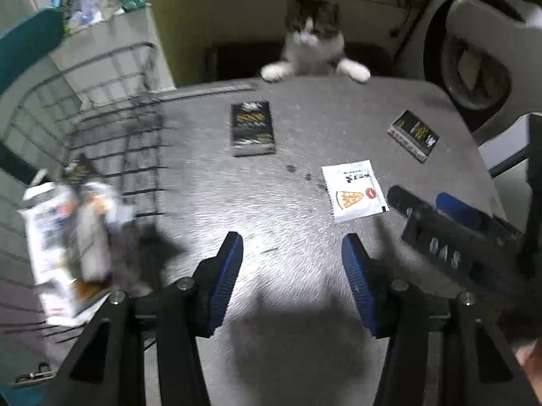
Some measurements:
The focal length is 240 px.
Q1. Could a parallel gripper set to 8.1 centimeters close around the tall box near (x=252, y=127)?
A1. Yep

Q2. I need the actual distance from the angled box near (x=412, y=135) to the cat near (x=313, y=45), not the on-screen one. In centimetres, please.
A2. About 20.4 centimeters

